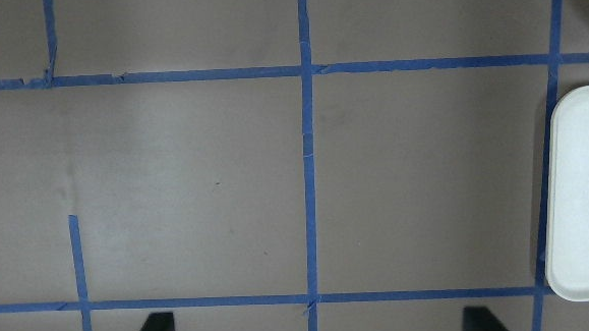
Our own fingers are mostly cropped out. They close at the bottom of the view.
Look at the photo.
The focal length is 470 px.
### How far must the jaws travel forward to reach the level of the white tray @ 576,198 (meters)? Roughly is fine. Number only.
0.32

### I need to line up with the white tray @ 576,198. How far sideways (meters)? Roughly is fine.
right: 0.29

